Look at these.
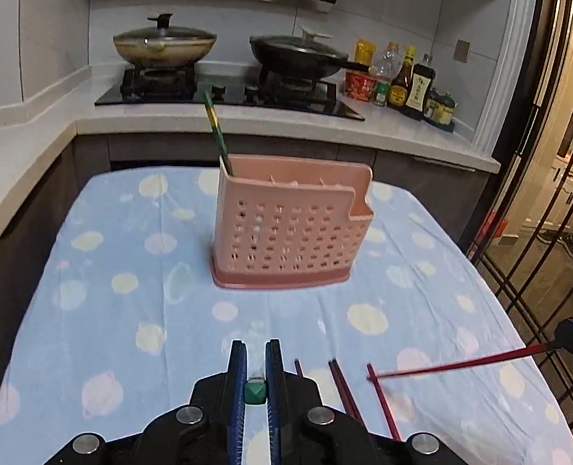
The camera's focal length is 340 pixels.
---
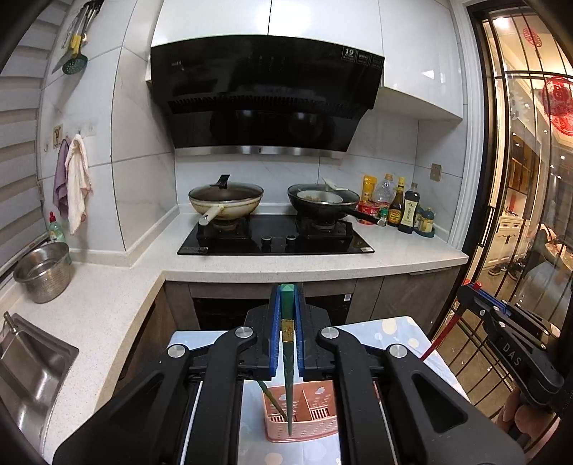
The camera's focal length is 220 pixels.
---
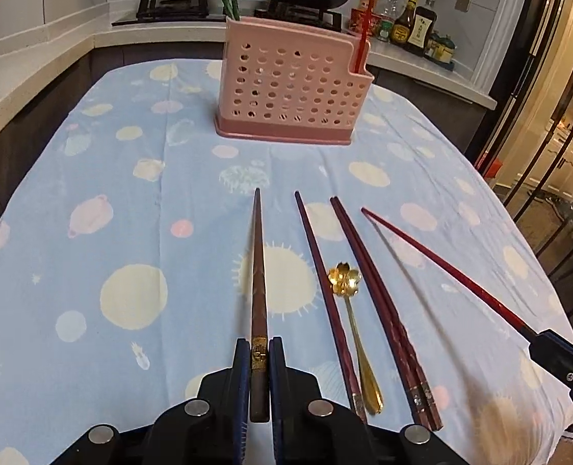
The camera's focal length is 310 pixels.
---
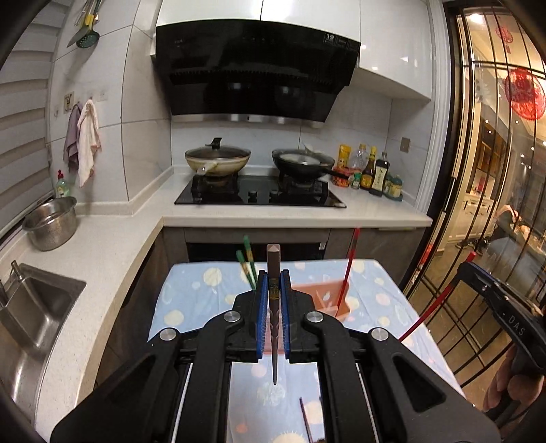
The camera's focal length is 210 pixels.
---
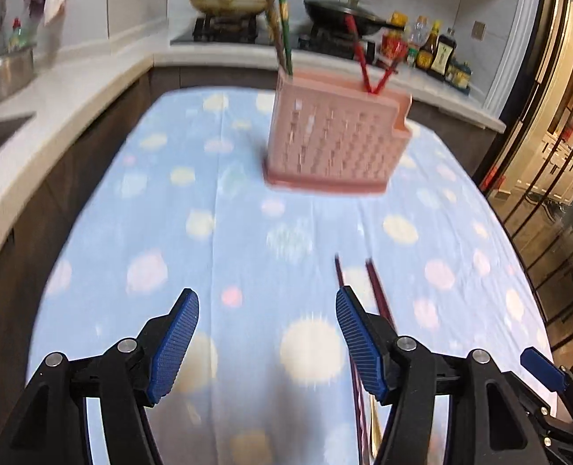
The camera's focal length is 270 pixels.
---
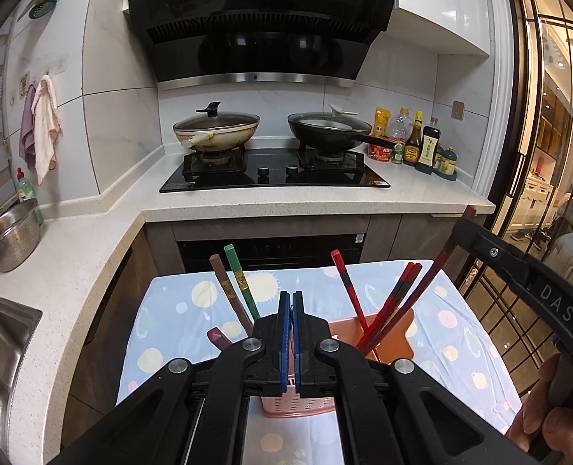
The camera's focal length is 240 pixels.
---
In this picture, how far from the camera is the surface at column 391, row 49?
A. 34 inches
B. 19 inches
A.
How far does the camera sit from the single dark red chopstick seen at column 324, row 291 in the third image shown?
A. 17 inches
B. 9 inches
B.
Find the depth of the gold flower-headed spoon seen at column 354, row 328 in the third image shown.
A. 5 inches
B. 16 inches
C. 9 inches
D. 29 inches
C.
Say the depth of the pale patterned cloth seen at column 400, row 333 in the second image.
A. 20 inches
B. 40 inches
A.
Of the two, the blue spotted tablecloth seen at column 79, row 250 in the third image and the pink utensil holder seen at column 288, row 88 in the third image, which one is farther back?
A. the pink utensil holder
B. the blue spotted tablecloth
A.
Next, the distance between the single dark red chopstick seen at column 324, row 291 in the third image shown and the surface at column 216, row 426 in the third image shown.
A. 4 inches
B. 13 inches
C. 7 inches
C.
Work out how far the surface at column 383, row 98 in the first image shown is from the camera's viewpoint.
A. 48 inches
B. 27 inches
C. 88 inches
A.
